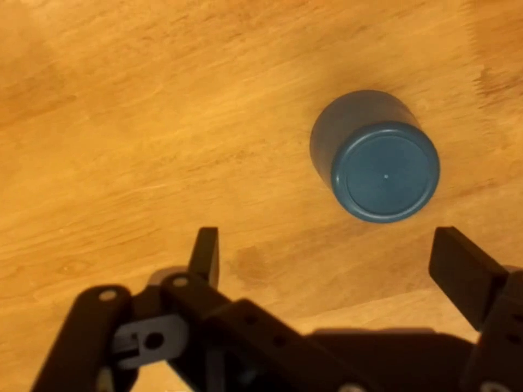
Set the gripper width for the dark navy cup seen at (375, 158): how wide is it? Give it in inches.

around 2.2 inches

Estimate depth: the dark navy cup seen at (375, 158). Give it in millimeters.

around 207 millimeters

